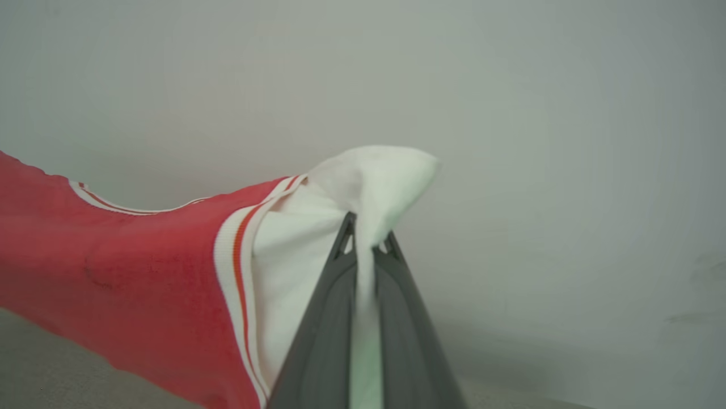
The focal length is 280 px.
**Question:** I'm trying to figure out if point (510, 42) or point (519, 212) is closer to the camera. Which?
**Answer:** Point (510, 42) is the nearer one.

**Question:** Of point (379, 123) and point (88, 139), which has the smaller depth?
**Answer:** The closer one is point (379, 123).

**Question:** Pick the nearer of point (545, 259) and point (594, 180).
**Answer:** Point (594, 180).

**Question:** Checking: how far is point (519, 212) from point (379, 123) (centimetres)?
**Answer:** Somewhere around 17.7 cm.

